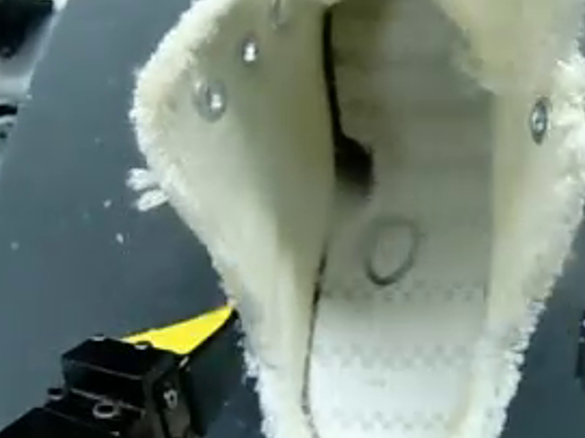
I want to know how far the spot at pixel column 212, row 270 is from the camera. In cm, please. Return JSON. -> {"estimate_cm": 18.9}
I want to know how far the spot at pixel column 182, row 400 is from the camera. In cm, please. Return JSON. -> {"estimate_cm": 8.9}
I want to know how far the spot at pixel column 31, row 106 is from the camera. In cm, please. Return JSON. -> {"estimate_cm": 23.6}
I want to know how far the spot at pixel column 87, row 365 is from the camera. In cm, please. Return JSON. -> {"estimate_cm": 8.0}
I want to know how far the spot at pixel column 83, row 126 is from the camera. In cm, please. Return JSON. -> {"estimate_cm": 22.2}
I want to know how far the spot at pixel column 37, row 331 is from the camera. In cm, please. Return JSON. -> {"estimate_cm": 20.5}
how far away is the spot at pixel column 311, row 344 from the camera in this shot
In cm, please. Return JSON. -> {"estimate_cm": 16.4}
